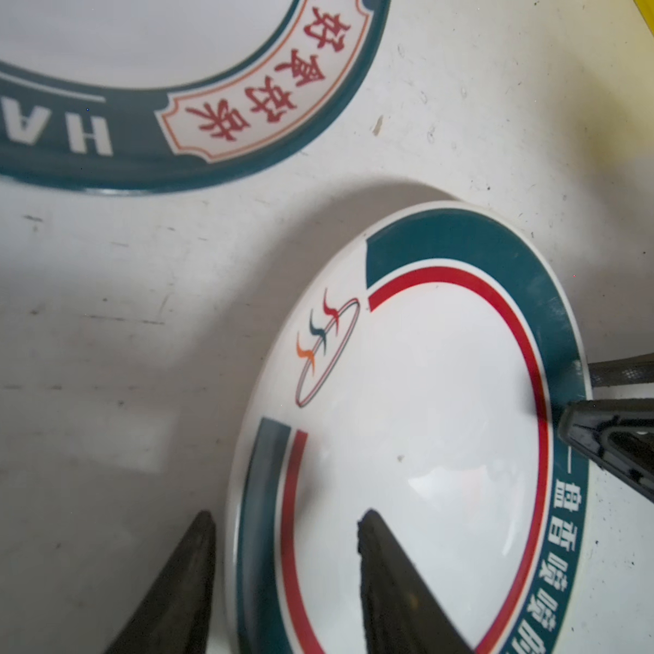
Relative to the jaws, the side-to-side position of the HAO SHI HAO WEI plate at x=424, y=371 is 0.05 m right.
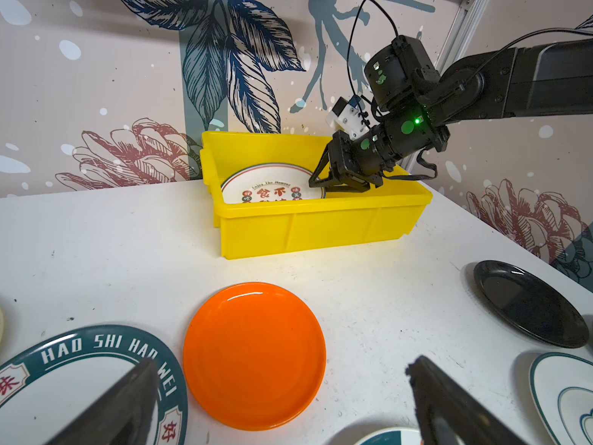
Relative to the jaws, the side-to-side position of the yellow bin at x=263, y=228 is 0.03 m left.
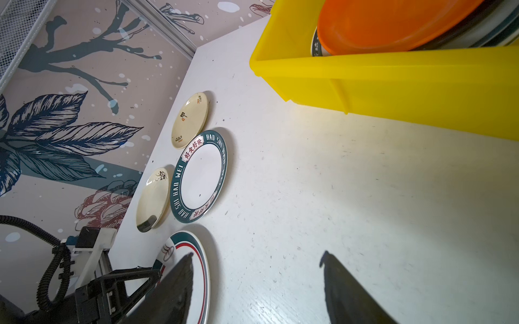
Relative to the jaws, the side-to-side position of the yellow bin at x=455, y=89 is 0.13 m right.
